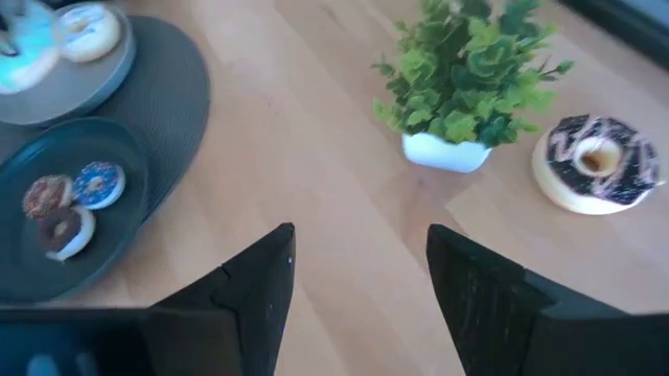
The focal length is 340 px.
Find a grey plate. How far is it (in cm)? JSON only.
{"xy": [106, 77], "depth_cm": 40.6}
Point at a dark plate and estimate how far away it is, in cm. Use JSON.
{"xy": [127, 224], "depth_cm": 32.4}
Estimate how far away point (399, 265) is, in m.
0.276
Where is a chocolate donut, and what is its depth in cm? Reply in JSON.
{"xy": [596, 161], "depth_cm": 26.1}
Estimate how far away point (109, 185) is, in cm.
33.0
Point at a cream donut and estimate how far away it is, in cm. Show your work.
Position in the image: (89, 32)
Edges: (66, 35), (120, 28)
Span in pixels = √((120 - 66)² + (35 - 28)²) = 54 px
Actual span ≈ 6.3 cm
Depth = focal length · actual span / span in pixels = 340 · 6.3 / 54 = 39.7 cm
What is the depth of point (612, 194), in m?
0.244
